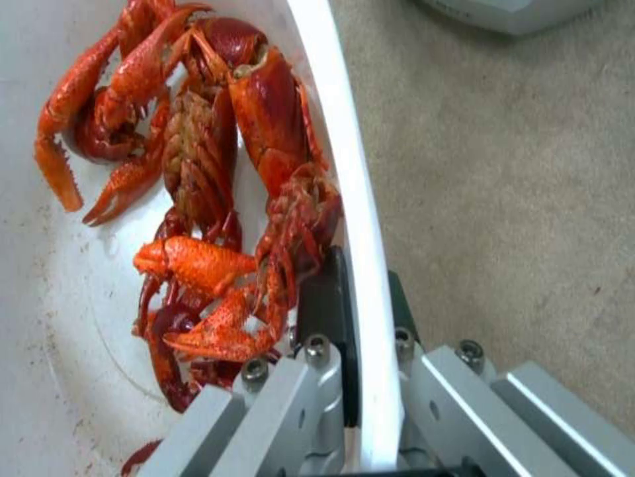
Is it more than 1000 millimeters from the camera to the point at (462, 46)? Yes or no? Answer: No.
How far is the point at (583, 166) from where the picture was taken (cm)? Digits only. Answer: 59.1
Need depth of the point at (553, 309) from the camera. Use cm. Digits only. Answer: 61.9
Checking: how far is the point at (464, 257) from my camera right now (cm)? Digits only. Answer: 68.8
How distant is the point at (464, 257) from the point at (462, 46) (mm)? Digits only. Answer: 329
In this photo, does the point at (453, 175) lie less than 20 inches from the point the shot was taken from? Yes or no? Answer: No.
